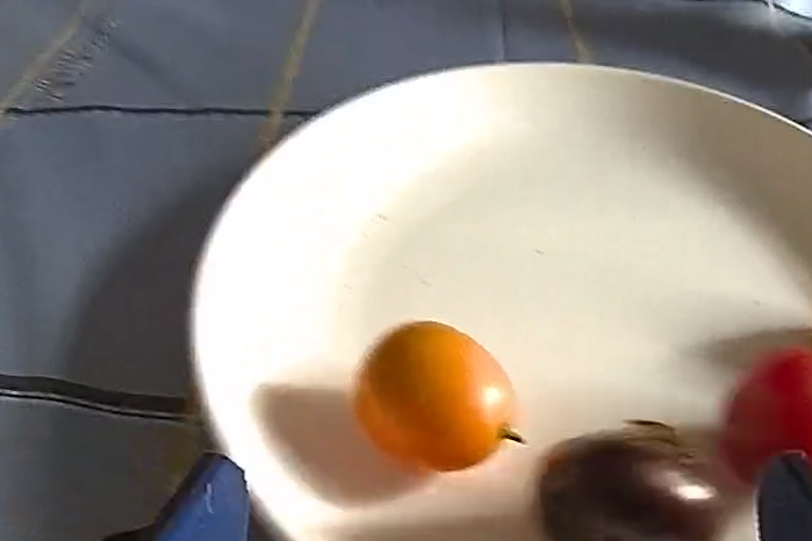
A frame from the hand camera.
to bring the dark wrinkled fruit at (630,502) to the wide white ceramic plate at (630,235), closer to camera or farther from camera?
Farther.

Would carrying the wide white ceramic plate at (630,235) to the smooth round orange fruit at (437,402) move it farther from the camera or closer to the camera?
Closer.

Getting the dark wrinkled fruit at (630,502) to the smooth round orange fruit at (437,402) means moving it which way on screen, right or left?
Left.

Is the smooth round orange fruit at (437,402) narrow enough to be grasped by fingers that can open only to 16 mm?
No.

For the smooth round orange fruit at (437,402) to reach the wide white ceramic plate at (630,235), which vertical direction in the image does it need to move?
Up.

